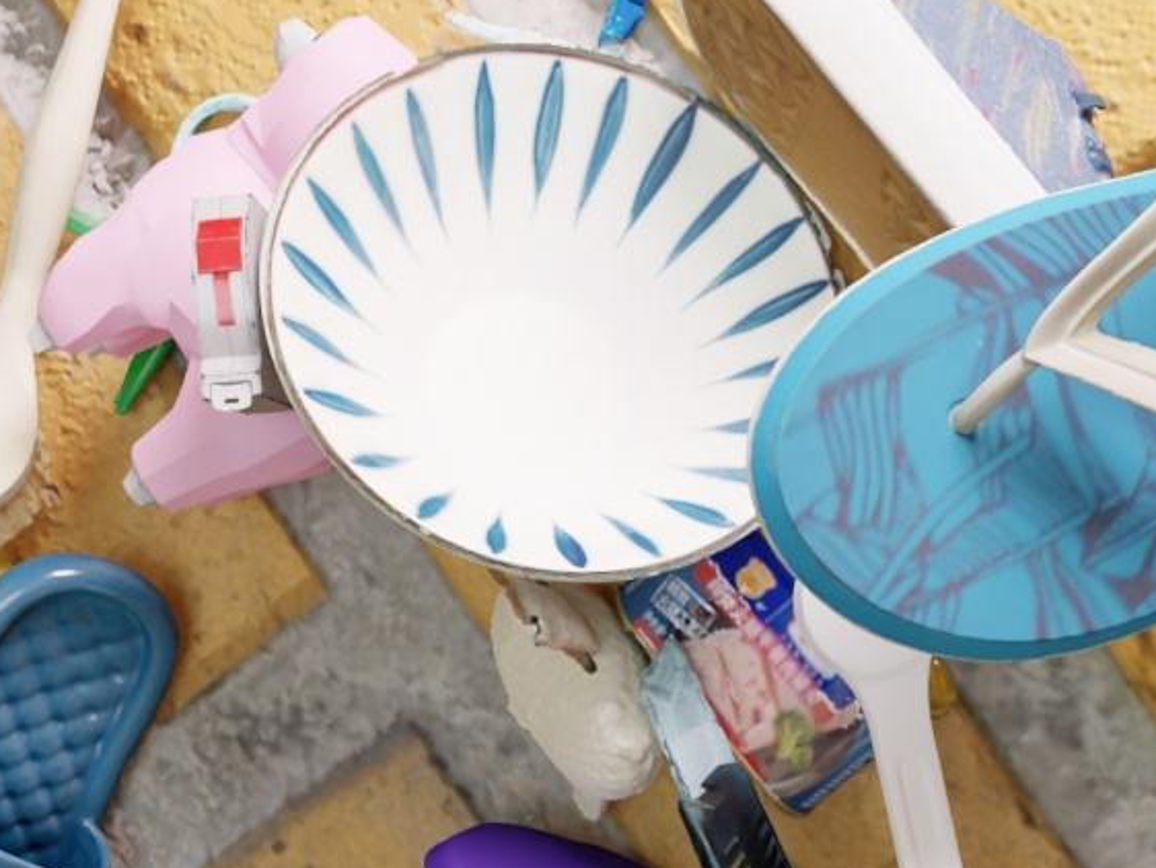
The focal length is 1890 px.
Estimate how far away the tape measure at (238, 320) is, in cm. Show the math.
Edges: (221, 196), (246, 413)
True size across the line of sight ~ 6.5 cm
Size in pixels = sqrt((246 - 221)**2 + (413 - 196)**2) = 218 px
Distance = focal length * true size / size in pixels = 1890 * 6.5 / 218 = 56.4 cm
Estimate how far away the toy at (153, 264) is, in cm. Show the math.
Edges: (327, 29), (224, 502)
True size across the line of sight ~ 15.9 cm
Size in pixels = sqrt((327 - 224)**2 + (502 - 29)**2) = 484 px
Distance = focal length * true size / size in pixels = 1890 * 15.9 / 484 = 62.1 cm
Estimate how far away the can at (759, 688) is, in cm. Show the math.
Edges: (655, 575), (815, 808)
True size across the line of sight ~ 9.0 cm
Size in pixels = sqrt((815 - 655)**2 + (808 - 575)**2) = 283 px
Distance = focal length * true size / size in pixels = 1890 * 9.0 / 283 = 60.1 cm
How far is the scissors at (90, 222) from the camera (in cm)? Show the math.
Edges: (218, 94), (114, 415)
True size across the line of sight ~ 12.0 cm
Size in pixels = sqrt((218 - 114)**2 + (415 - 94)**2) = 337 px
Distance = focal length * true size / size in pixels = 1890 * 12.0 / 337 = 67.3 cm
